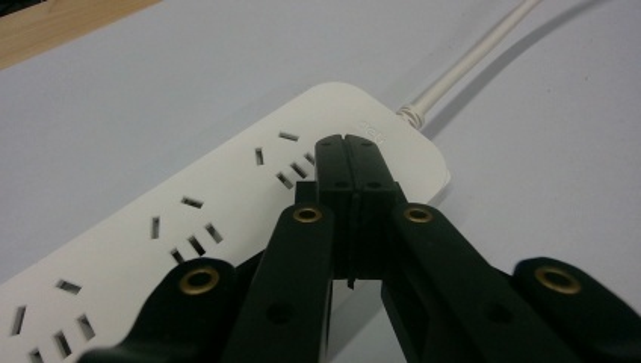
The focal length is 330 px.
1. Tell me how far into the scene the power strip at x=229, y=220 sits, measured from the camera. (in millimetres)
About 108 millimetres
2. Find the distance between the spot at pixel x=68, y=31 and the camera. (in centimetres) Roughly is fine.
About 24 centimetres
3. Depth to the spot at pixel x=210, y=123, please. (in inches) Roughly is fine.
About 7 inches
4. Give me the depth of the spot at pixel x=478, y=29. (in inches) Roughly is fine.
About 8 inches
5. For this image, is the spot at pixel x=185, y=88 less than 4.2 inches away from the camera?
Nope
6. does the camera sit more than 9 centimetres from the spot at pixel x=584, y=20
Yep
